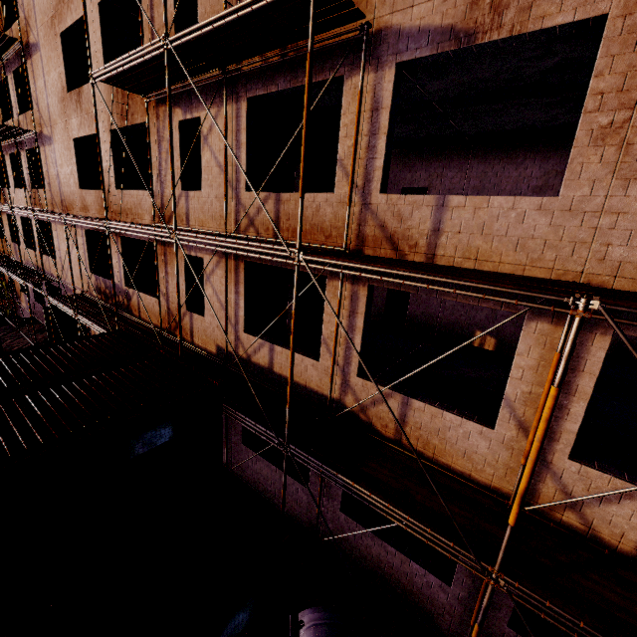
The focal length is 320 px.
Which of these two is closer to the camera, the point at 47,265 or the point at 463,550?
the point at 463,550

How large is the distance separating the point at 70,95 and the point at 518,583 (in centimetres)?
2147

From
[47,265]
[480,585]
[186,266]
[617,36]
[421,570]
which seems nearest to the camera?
[617,36]

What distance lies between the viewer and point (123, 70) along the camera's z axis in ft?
27.4

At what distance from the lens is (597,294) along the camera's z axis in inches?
144

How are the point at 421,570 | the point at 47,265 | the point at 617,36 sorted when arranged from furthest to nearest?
the point at 47,265
the point at 421,570
the point at 617,36

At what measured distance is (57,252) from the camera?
19.0 metres

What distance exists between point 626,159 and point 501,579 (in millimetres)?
5930

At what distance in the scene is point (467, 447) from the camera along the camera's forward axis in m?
6.16

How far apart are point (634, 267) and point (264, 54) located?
8336mm

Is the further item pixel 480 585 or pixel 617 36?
pixel 480 585

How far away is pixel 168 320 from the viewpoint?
12.4 m

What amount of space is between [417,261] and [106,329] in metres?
11.8

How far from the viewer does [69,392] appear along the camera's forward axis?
254 inches

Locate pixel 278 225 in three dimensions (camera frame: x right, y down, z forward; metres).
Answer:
(-1.02, -2.36, 8.06)

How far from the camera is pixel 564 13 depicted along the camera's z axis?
4289 millimetres

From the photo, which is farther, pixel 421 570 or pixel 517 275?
pixel 421 570

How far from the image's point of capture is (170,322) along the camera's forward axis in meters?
11.9

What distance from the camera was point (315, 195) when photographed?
7234 mm

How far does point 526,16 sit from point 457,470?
756cm

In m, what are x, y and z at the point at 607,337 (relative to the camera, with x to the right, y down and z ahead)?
(4.20, 0.28, 4.63)

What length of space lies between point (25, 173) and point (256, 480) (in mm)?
23721

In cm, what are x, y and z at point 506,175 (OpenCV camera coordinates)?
(684, -521, 1161)
